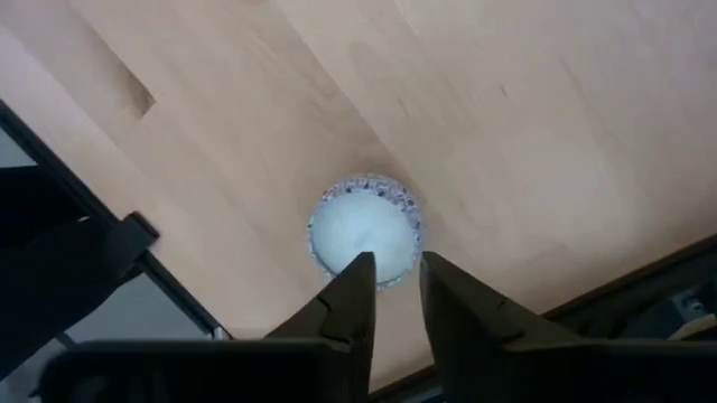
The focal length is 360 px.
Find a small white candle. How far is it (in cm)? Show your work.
Pixel: (364, 233)
Edges: (312, 214), (421, 243)
Apparent size = √((421 - 312)² + (243 - 214)²) = 113 px
True size ≈ 5.8 cm
Distance = focal length · true size / apparent size = 360 · 5.8 / 113 = 18.5 cm
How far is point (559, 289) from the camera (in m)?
0.21
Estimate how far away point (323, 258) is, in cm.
19.8
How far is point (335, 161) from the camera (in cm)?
21.1
